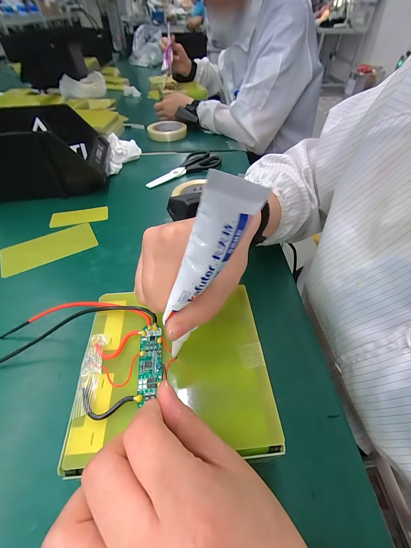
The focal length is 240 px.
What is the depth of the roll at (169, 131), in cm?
70.4
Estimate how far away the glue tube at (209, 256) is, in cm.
13.8
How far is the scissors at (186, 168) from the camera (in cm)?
55.4
